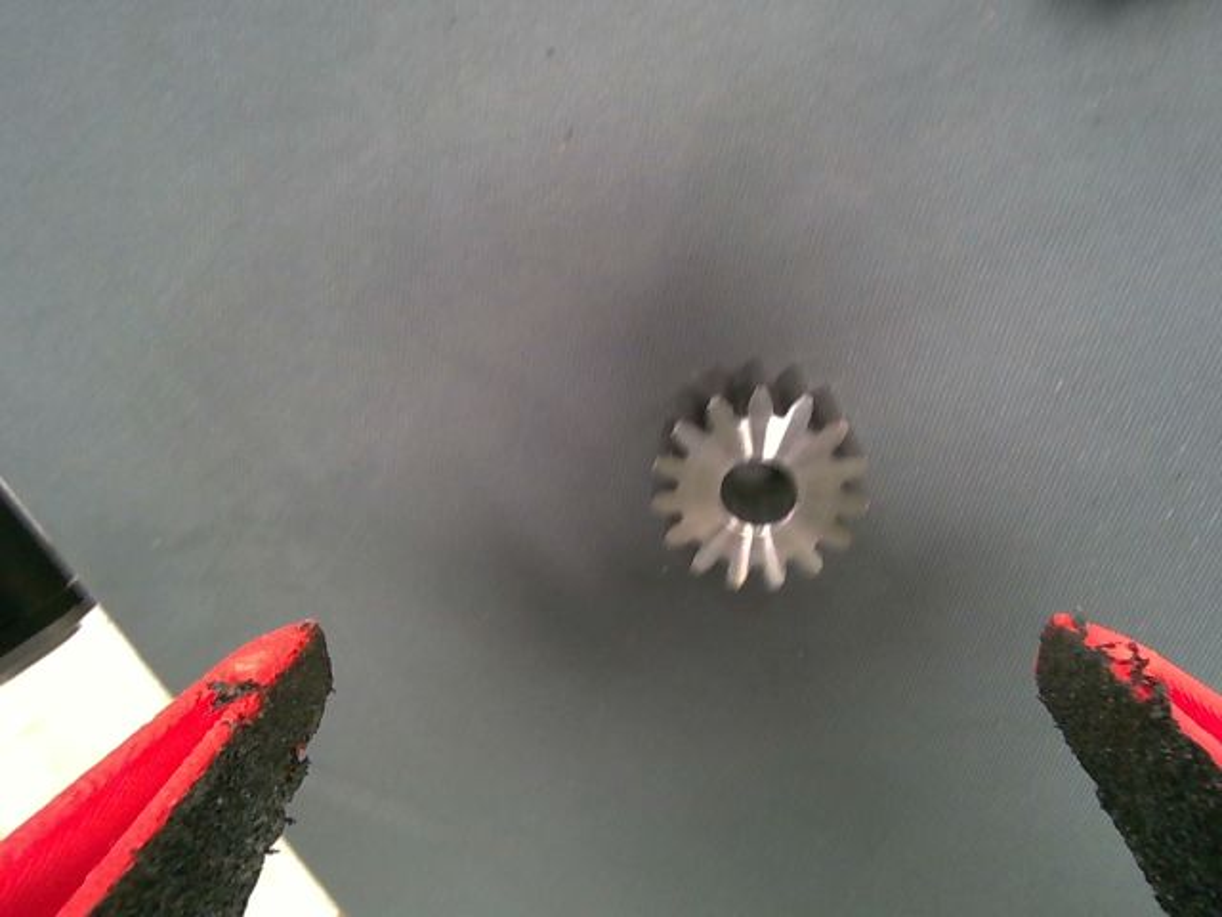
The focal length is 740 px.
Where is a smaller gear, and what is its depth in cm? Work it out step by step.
Position in the image: (766, 491)
Edges: (759, 384), (759, 572)
Size in pixels = 572 − 384 = 188 px
Real size ≈ 4.0 cm
Depth = focal length × real size ÷ size in pixels = 740 × 4.0 ÷ 188 = 15.7 cm
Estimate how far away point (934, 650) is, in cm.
17.1
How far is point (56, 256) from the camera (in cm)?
16.9
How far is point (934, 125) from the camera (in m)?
0.13
